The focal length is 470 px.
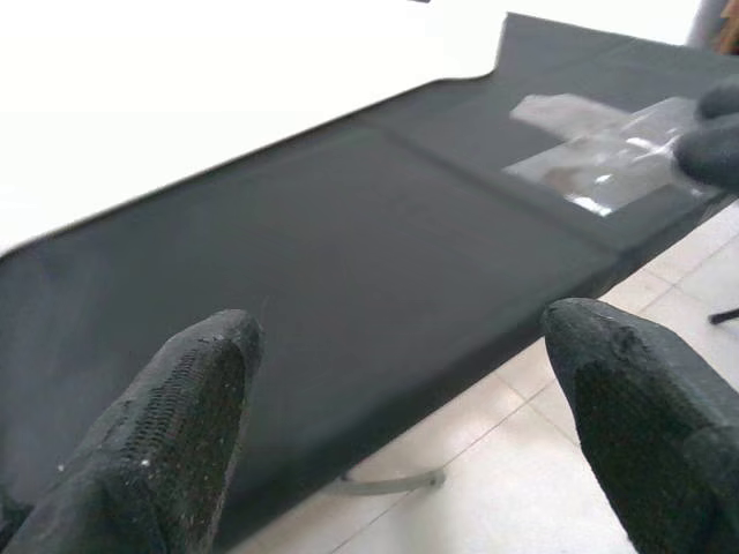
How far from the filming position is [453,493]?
82.5 cm

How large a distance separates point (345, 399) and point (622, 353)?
14.3 cm

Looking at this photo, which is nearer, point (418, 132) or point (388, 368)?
point (388, 368)

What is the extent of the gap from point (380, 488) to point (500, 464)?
225 millimetres

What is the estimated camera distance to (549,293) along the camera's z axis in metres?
0.237

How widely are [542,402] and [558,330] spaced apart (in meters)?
0.931

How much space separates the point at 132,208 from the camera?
1.046 ft

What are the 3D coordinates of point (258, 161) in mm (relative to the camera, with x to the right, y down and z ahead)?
(-88, -88, 355)

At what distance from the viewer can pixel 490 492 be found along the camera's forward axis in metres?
0.819

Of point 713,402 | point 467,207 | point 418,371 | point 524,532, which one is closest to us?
point 713,402

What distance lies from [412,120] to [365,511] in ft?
2.272

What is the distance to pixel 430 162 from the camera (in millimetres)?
339

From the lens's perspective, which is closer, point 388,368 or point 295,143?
point 388,368

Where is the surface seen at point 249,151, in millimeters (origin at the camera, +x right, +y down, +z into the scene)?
(-96, -97, 364)

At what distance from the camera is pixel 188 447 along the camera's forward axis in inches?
2.56

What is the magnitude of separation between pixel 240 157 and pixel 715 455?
0.356 metres

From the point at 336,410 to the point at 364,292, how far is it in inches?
2.80

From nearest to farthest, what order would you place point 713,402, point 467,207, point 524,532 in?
point 713,402
point 467,207
point 524,532

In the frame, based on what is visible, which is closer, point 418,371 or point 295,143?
point 418,371

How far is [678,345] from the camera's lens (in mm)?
71

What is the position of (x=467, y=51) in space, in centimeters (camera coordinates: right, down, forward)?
(8.7, -20.9, 43.2)

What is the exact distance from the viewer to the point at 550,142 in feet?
1.113

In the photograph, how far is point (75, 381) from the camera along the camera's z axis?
0.218 m
